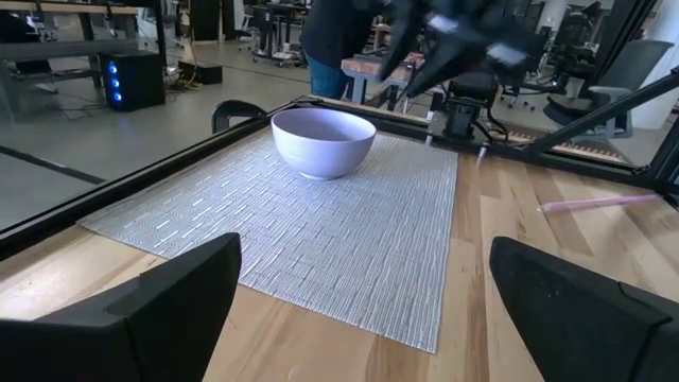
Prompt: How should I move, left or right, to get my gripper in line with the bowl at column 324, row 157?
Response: left

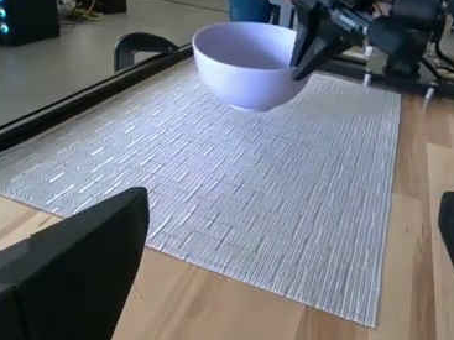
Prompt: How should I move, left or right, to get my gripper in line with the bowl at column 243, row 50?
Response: left

